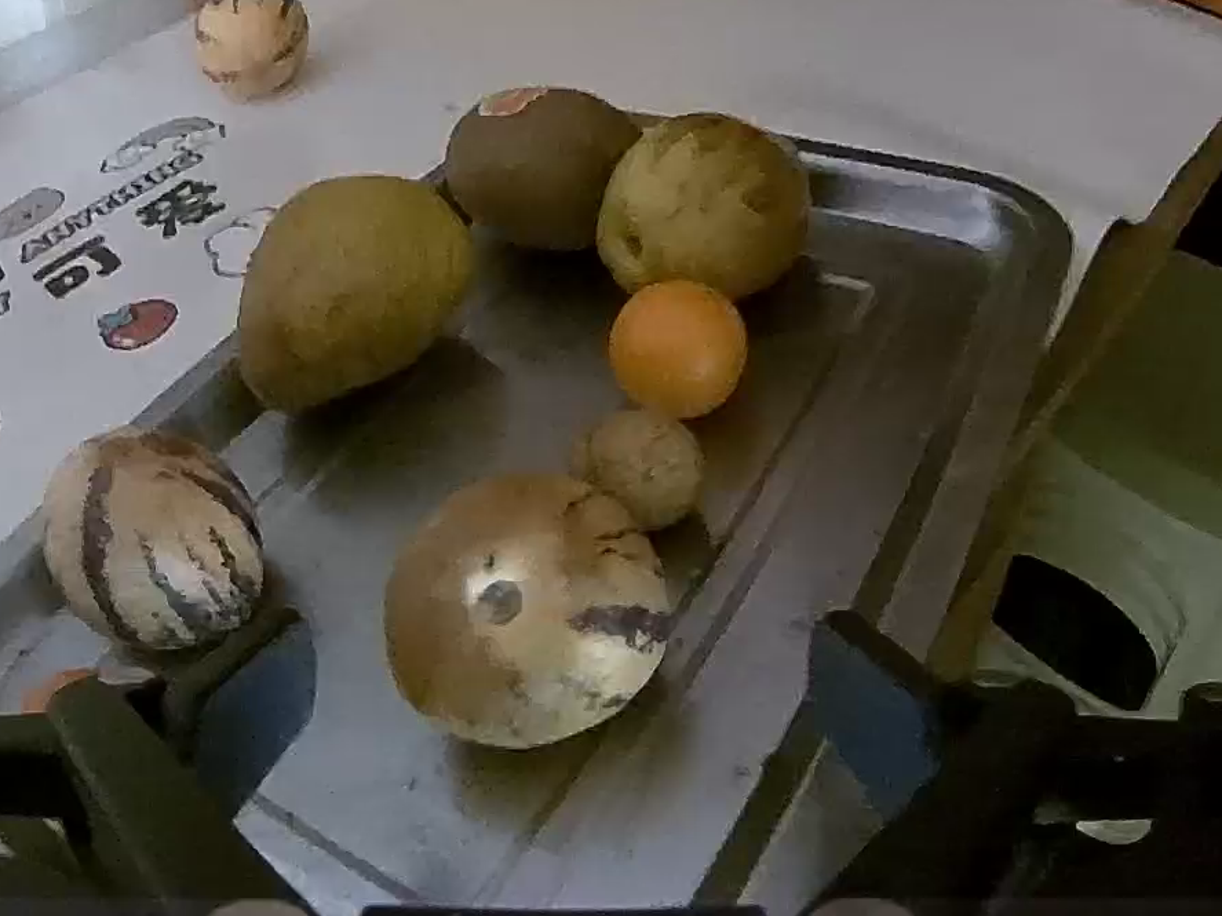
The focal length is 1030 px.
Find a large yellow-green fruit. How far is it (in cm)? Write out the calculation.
Location: (361, 269)
Edge pixels: (238, 325), (467, 234)
Apparent size = sqrt((467 - 238)^2 + (325 - 234)^2) = 246 px
Real size ≈ 6.4 cm
Distance from the camera = focal length * real size / apparent size = 1030 * 6.4 / 246 = 26.8 cm
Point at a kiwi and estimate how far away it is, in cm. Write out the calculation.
Location: (531, 156)
Edge pixels: (502, 237), (563, 88)
Apparent size = sqrt((563 - 502)^2 + (237 - 88)^2) = 161 px
Real size ≈ 4.7 cm
Distance from the camera = focal length * real size / apparent size = 1030 * 4.7 / 161 = 30.1 cm
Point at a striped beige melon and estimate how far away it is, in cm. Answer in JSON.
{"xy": [148, 524], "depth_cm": 19.7}
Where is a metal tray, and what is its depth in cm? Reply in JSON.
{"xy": [852, 455], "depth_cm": 23.4}
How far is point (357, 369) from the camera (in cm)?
25.6
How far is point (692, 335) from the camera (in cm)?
23.5
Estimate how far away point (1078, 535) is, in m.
0.607
